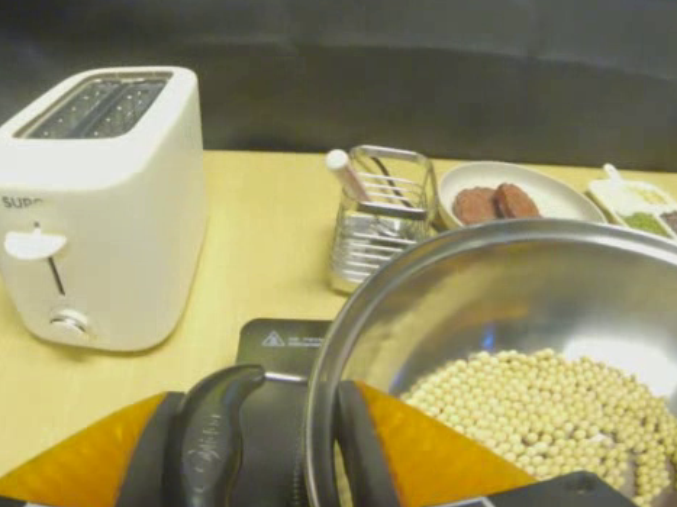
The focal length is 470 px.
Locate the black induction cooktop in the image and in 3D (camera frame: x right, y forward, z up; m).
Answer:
(280, 345), at (-0.036, 0.298, -0.069)

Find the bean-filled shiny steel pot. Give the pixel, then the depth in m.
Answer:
(555, 315), 0.260 m

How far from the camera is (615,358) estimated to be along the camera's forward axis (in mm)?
247

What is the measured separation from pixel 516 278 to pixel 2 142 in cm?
34.1

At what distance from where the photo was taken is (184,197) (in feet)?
1.179

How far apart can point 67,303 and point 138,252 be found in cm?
7.6

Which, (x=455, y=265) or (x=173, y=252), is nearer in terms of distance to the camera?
(x=455, y=265)

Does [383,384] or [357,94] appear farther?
[357,94]

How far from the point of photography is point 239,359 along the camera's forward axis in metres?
0.288

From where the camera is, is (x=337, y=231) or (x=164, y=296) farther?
(x=337, y=231)

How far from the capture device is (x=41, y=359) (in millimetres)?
313

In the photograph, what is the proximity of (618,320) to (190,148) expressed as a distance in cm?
36.0

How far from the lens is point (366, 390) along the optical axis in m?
0.149

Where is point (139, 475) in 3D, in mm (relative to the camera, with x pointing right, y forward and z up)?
(-45, 95, -65)

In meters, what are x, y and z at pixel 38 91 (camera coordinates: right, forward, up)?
(-0.396, 0.487, 0.238)

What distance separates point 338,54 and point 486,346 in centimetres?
44.7

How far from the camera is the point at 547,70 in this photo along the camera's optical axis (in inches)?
22.19

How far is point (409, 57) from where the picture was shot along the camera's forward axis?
0.541 meters

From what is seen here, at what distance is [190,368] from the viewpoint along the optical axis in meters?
0.338
